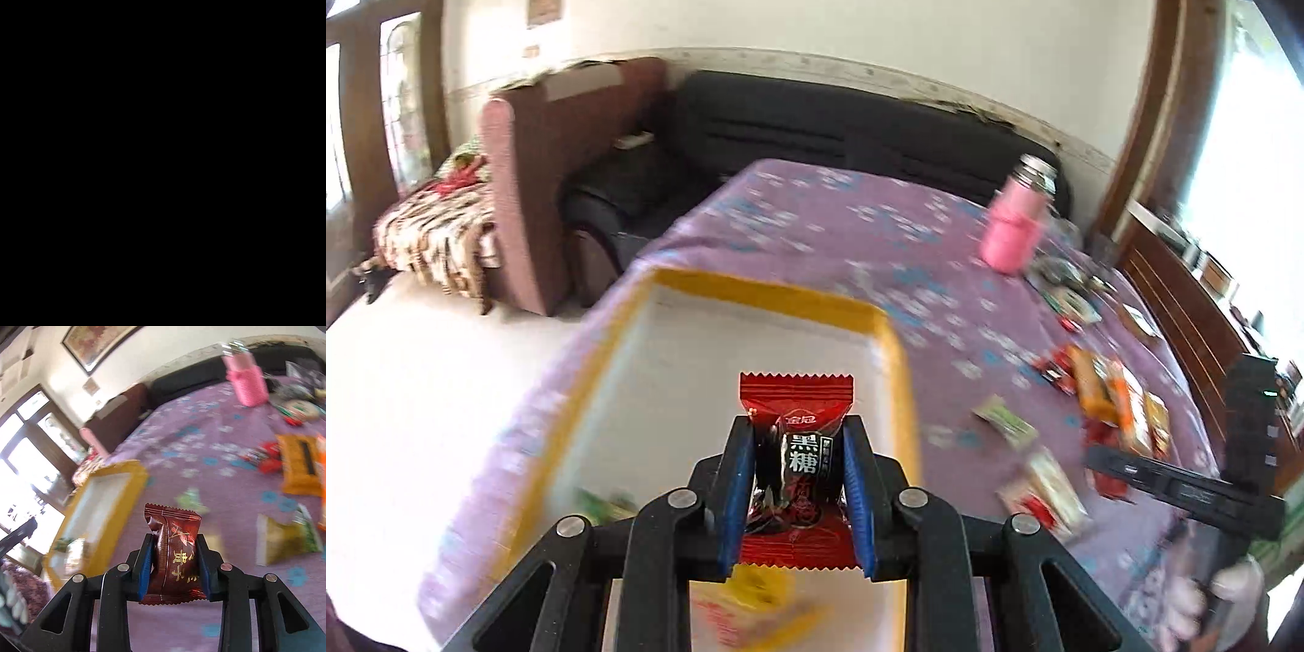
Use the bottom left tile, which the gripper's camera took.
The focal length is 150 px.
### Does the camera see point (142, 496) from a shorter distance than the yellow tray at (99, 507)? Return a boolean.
True

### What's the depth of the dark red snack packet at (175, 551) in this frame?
9.4 centimetres

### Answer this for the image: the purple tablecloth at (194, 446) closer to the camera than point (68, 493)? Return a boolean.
True

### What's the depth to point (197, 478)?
25.0 centimetres

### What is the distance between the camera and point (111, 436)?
139.4 centimetres

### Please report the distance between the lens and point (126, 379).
168.5 centimetres

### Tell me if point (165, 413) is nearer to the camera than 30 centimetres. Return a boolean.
False

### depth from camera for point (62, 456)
268.6 centimetres

